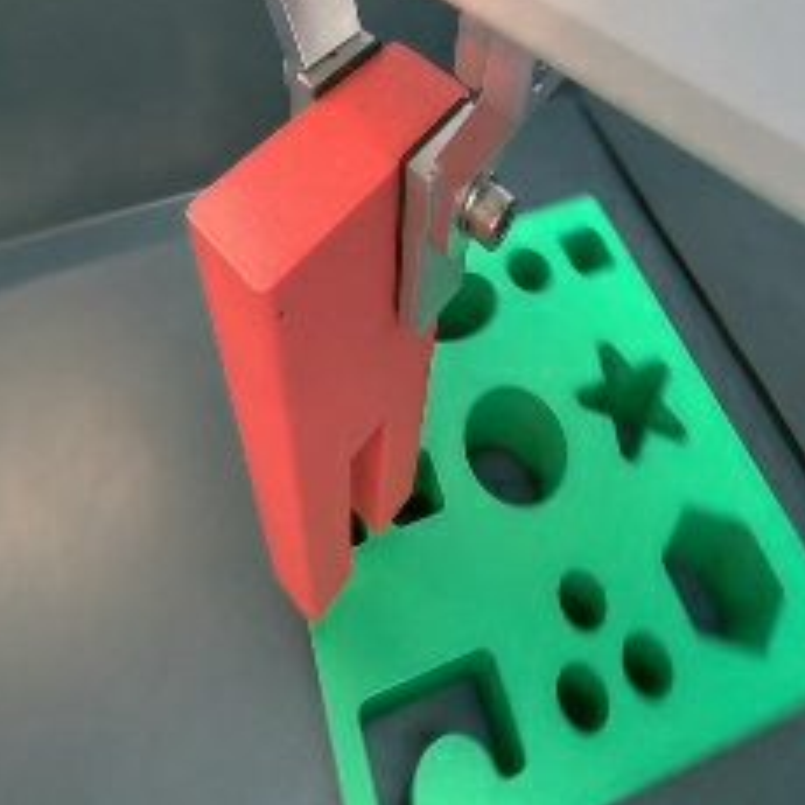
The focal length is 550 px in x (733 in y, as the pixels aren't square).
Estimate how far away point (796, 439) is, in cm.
32.7
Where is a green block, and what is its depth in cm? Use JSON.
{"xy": [621, 593], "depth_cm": 24.6}
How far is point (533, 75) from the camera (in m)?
0.101
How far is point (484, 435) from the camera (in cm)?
32.0
